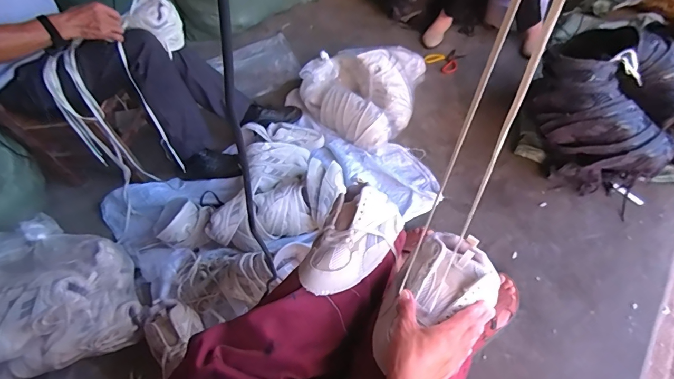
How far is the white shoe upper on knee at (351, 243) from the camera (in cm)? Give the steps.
Edges: (377, 189), (317, 296)
Real size across the view ≈ 18.9 cm
Size in the image = sqrt((377 - 317)^2 + (296 - 189)^2) = 123 px
Focal length ≈ 370 px
Depth = focal length * real size / size in the image = 370 * 18.9 / 123 = 56.9 cm
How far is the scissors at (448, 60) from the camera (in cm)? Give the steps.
Edges: (424, 57), (464, 57)
Real size across the view ≈ 17.2 cm
Size in the image = 464 - 424 = 40 px
Depth = focal length * real size / size in the image = 370 * 17.2 / 40 = 159.1 cm
